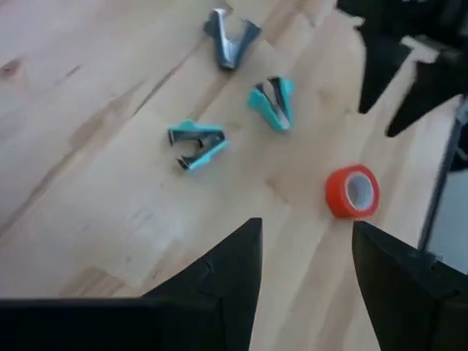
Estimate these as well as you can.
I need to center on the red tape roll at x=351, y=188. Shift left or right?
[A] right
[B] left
[A] right
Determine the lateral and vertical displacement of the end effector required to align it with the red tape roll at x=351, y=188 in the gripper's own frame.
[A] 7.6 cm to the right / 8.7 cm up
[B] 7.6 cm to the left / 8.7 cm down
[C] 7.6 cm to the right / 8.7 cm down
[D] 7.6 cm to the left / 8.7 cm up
[C] 7.6 cm to the right / 8.7 cm down
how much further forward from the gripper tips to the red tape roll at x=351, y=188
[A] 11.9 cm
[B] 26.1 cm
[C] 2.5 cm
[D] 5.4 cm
[B] 26.1 cm
